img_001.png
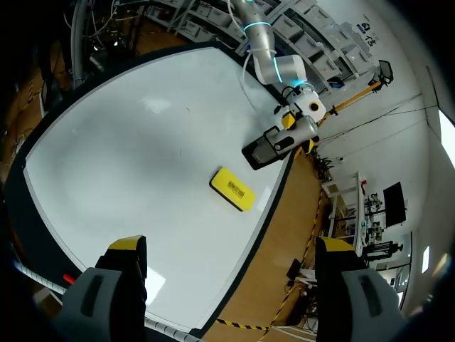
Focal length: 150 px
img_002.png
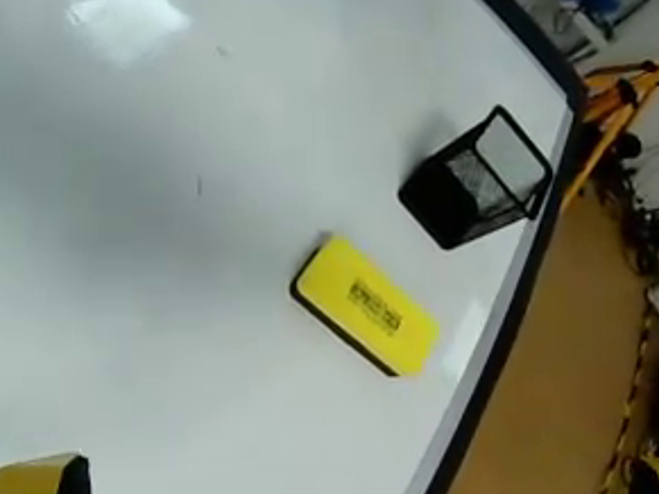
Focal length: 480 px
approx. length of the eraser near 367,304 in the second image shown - 12 cm.
